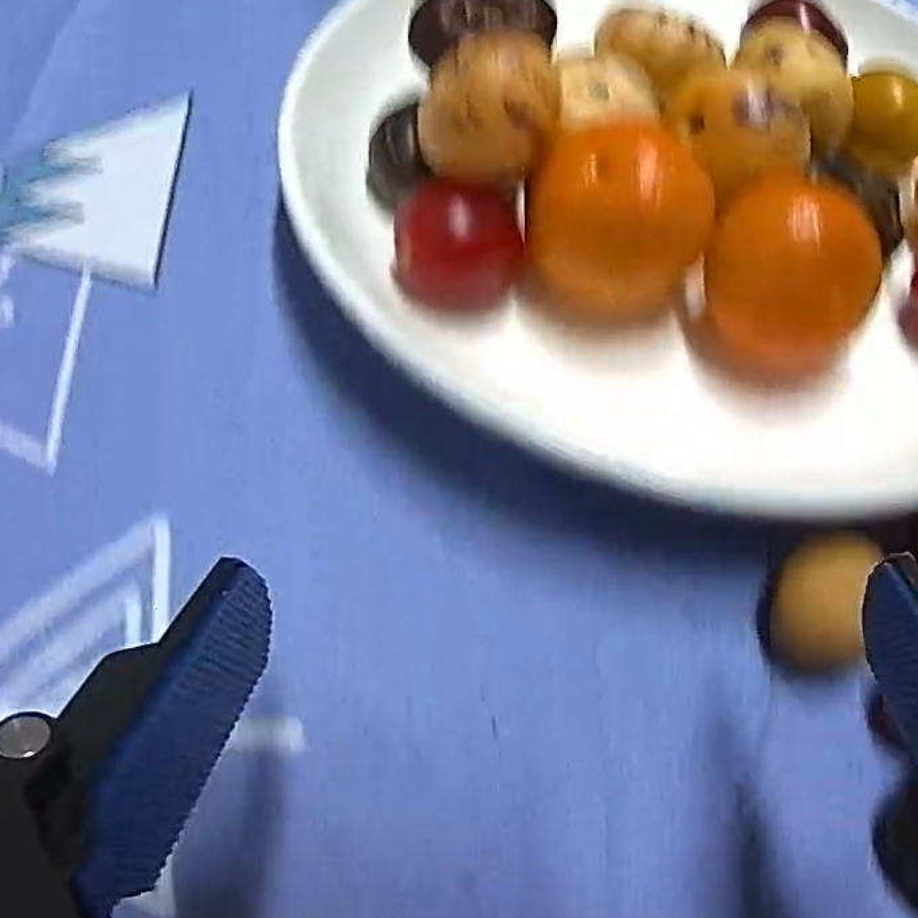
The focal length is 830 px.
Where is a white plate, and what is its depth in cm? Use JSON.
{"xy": [897, 431], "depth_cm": 20.6}
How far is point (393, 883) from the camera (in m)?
0.132
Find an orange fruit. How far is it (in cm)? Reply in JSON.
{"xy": [620, 207], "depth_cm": 18.9}
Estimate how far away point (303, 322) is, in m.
0.214
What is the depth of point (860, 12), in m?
0.306
